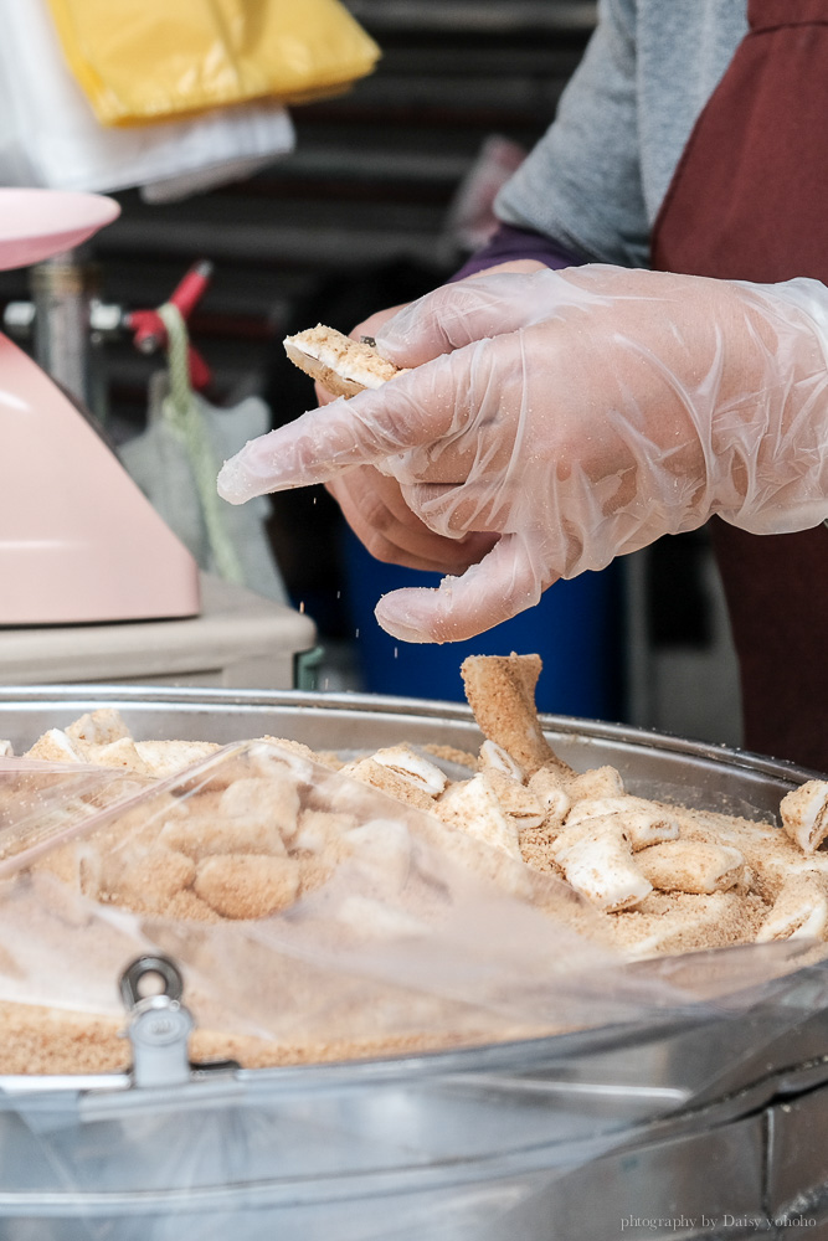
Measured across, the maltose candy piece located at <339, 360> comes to 1.9cm.
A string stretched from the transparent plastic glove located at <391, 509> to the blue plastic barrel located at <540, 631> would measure 66.3cm.
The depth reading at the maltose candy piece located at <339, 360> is 62.8cm.
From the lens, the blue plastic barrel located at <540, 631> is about 138.2cm away.
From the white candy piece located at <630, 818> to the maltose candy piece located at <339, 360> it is 17.7cm.
